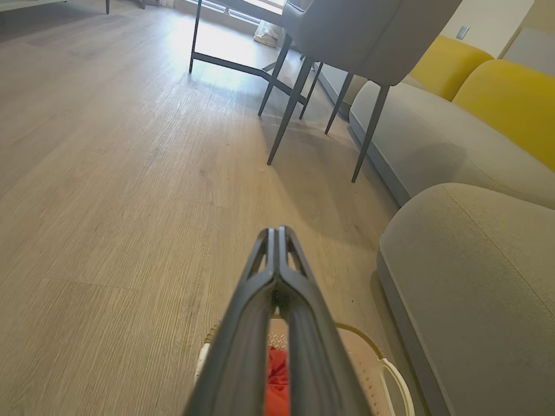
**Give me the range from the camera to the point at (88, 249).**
0.610m

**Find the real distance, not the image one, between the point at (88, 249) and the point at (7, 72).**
0.987m

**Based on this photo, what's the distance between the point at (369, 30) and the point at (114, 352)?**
1.014m

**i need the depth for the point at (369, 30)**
0.821m

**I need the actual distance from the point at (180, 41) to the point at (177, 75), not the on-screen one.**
0.754m

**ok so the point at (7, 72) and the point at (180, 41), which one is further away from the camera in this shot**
the point at (180, 41)

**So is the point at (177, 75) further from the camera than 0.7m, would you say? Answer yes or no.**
yes

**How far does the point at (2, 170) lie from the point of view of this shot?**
0.703m

